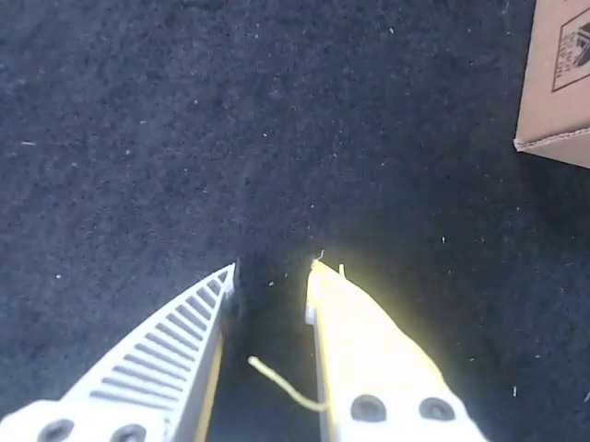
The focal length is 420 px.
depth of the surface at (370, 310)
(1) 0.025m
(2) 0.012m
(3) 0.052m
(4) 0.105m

(4) 0.105m

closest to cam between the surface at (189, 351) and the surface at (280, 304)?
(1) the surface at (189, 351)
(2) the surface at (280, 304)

(1) the surface at (189, 351)

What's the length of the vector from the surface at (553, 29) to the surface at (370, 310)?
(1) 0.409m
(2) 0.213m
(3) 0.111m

(3) 0.111m

